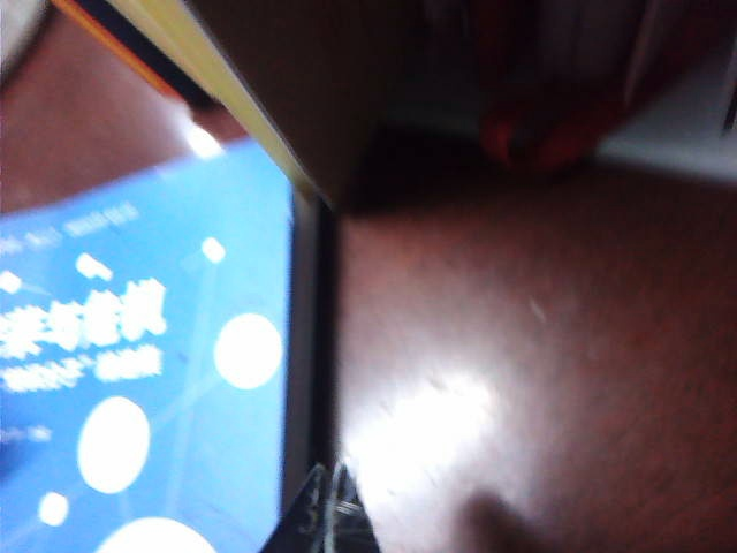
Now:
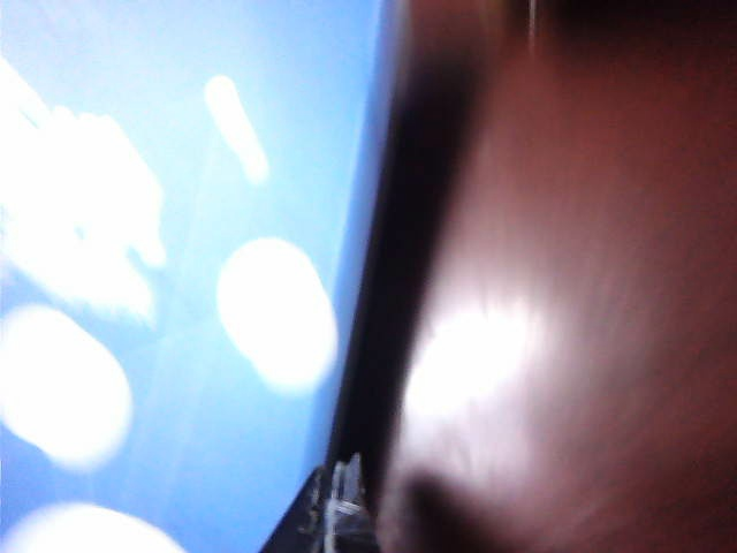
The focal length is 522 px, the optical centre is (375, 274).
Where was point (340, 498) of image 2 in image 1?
on the gripper
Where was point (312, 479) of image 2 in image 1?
on the gripper
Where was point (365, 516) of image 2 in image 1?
on the gripper
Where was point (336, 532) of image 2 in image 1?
on the gripper
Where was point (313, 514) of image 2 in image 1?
on the gripper
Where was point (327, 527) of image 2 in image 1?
on the gripper
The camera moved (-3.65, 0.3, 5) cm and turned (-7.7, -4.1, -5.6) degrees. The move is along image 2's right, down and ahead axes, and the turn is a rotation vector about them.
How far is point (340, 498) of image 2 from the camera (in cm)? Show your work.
Match in image 1: it moves with the camera, so can't triangulate
Estimated depth ≈ 8.6 cm
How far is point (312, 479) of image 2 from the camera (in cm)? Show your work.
Match in image 1: it moves with the camera, so can't triangulate
Estimated depth ≈ 9.0 cm
